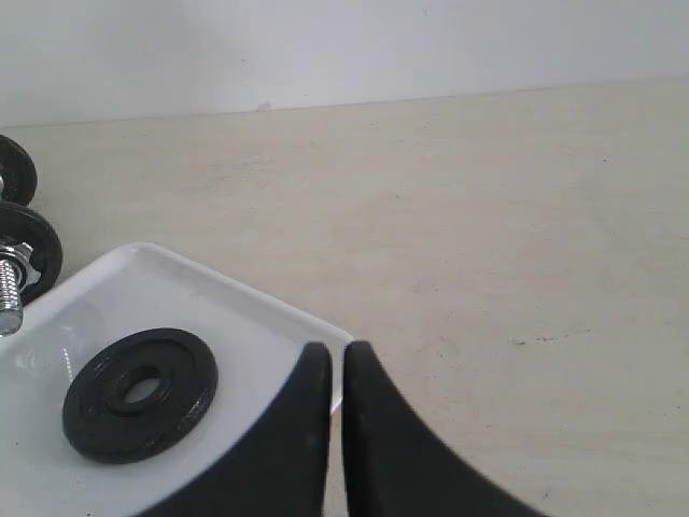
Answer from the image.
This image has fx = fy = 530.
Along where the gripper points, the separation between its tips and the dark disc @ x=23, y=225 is 28 cm.
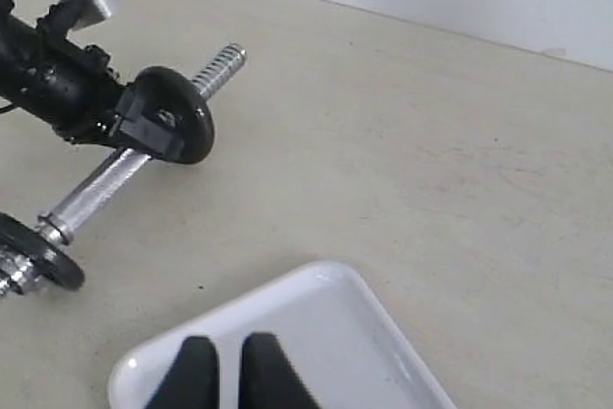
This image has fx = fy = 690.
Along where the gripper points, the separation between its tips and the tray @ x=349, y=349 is 31 cm.
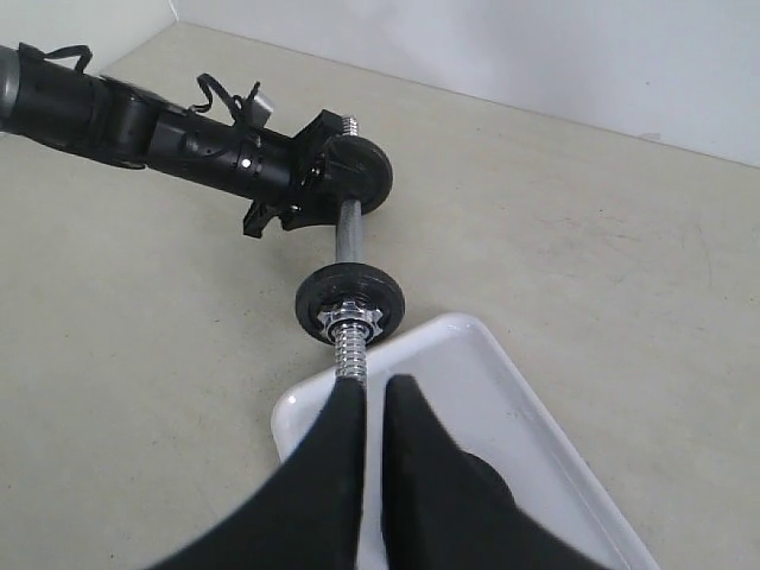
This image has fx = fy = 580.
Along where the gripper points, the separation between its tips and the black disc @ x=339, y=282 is 32 cm.
